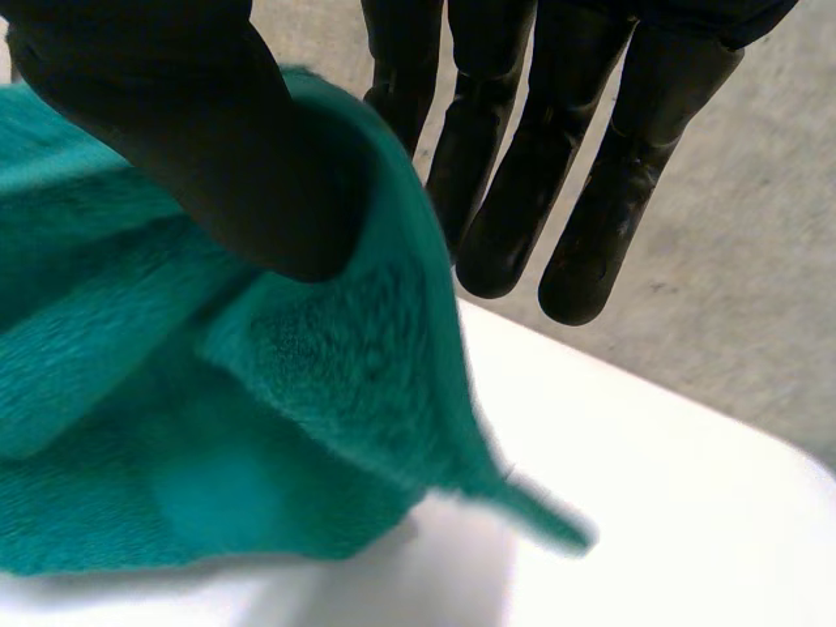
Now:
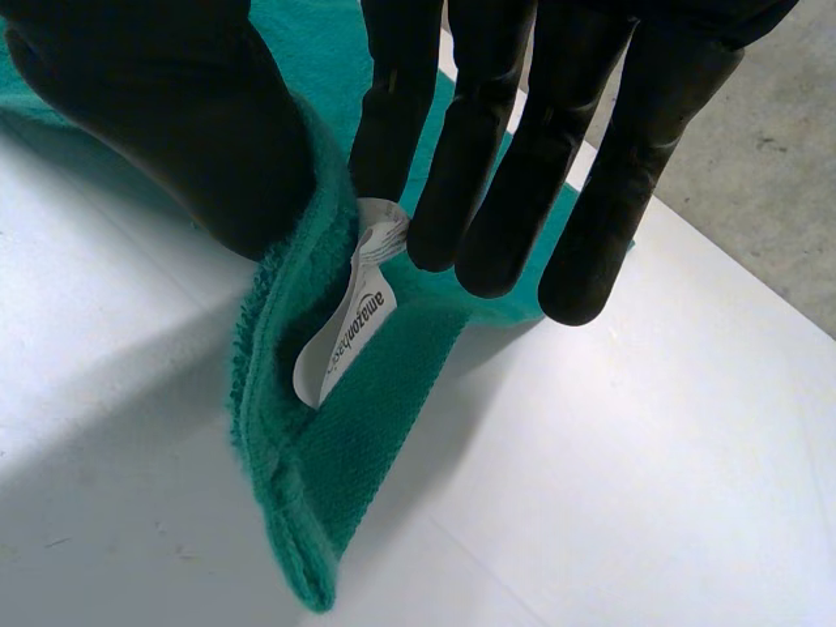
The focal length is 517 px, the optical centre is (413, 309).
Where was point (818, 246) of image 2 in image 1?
[738, 363]
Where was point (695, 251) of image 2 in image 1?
[634, 400]
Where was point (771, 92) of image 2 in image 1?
[645, 249]
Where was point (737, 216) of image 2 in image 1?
[659, 353]
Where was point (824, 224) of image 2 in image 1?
[735, 344]
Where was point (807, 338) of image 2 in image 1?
[765, 457]
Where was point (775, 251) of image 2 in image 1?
[704, 376]
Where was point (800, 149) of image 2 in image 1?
[687, 288]
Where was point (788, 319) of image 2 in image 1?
[740, 441]
